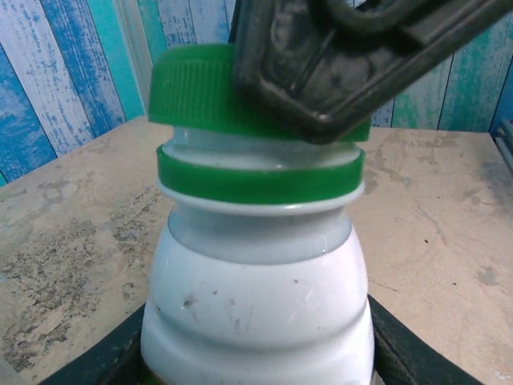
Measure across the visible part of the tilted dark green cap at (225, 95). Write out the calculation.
Actual size ≈ 1.3 cm
Opposite edges: (222, 132), (231, 45)
Apparent size = √((231 − 222)² + (132 − 45)²) = 87 px
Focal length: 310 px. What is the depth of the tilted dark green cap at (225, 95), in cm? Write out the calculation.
Depth = focal length × actual size / apparent size = 310 × 1.3 / 87 = 4.6 cm
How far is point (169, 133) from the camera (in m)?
0.621
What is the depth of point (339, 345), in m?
0.053
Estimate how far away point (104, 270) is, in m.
0.307
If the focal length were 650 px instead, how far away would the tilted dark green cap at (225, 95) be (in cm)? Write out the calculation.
Depth = focal length × actual size / apparent size = 650 × 1.3 / 87 = 9.7 cm
